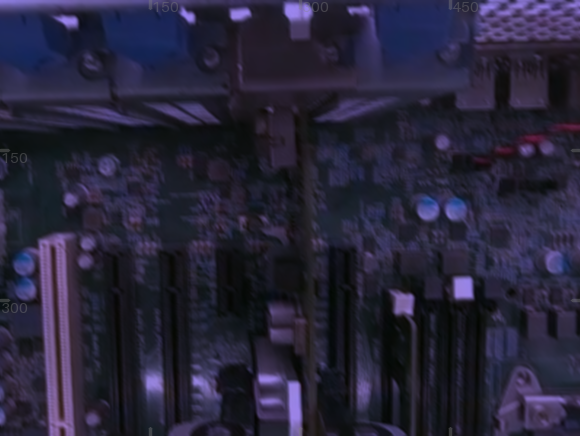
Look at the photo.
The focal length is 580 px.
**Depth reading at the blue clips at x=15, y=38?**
roughly 3.3 in

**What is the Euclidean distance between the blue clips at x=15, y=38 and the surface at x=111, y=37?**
roughly 0.6 in

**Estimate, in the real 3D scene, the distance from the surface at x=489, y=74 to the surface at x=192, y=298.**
roughly 5.1 in

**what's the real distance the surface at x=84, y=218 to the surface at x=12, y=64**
roughly 4.9 in

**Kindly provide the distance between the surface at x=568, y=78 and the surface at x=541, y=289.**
roughly 3.0 in

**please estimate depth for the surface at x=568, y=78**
roughly 7.5 in

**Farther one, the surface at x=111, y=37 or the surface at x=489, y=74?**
the surface at x=489, y=74

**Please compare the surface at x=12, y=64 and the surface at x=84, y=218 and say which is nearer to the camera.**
the surface at x=12, y=64

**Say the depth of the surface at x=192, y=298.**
roughly 8.3 in

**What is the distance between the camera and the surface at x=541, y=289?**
roughly 8.6 in

